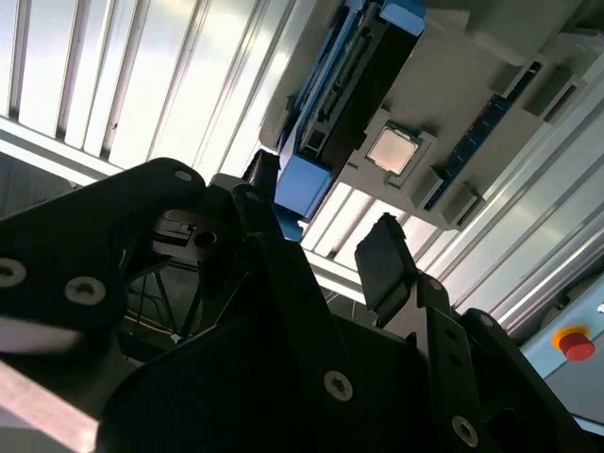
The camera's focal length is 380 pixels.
> In terms of depth, which comes first from the camera: pixel 375,82 or pixel 568,142?
pixel 375,82
> Relative to the camera, is pixel 107,179 farther off than pixel 55,270?
Yep
> Which is farther away in this picture, pixel 539,170 or pixel 263,239?
pixel 539,170
> Give the depth of pixel 171,48 relative to the camera. Report lengths in mm. Number only.
296
> Please estimate how far pixel 539,170 lies from pixel 568,142. Report lengths in mm. Number only.
32
